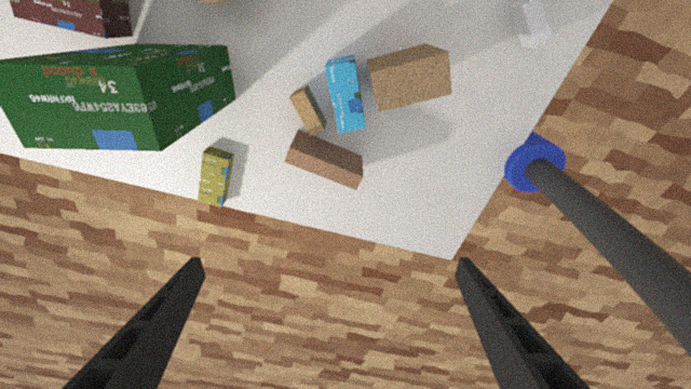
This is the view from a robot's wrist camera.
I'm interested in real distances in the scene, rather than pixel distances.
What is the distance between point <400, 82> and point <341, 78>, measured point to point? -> 0.085 metres
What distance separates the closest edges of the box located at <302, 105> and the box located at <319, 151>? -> 0.012 metres
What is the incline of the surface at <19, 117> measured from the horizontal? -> 0°
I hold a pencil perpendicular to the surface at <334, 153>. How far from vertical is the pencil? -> 90°
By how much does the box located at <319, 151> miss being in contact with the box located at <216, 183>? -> 0.105 metres
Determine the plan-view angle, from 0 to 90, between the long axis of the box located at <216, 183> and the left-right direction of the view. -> 71°
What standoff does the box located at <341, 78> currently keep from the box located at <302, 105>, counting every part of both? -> 0.022 metres
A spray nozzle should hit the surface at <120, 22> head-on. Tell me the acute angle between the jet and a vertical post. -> 90°
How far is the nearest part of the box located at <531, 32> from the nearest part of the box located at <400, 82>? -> 0.112 metres
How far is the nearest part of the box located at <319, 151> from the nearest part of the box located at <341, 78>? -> 0.042 metres
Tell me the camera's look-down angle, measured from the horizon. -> 60°
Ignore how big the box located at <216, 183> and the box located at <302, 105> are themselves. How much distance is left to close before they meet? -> 0.145 metres
